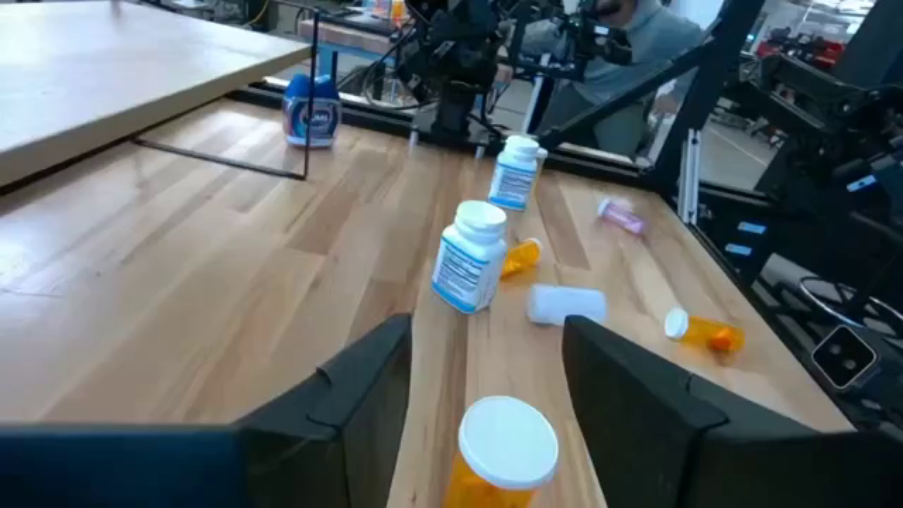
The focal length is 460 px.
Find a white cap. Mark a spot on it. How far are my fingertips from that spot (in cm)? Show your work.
Where the fingertips would meet: pixel (496, 337), depth ≈ 11.0 cm
White cap: pixel (505, 432), depth ≈ 20.5 cm
Forward = object depth − fingertip depth = 20.5 − 11.0 = 9.5 cm
Right of the fingertips ≈ 1.3 cm
Down from the fingertips ≈ 5.9 cm
Distance = √(forward² + right² + down²) = √(9.5² + 1.3² + 5.9²) = 11.3 cm
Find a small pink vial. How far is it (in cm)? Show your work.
Location: (613, 213)
Opposite edges: (599, 205), (642, 229)
Apparent span = √((642 − 599)² + (229 − 205)²) = 49 px
Real span ≈ 6.5 cm
Depth = focal length × real span ÷ apparent span = 460 × 6.5 ÷ 49 = 61.0 cm
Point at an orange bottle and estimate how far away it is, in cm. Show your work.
Location: (694, 330)
Opposite edges: (665, 319), (742, 345)
Apparent span = √((742 − 665)² + (345 − 319)²) = 81 px
Real span ≈ 7.1 cm
Depth = focal length × real span ÷ apparent span = 460 × 7.1 ÷ 81 = 40.3 cm
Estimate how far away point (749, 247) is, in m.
0.797
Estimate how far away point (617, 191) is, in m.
0.730
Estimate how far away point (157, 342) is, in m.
0.291
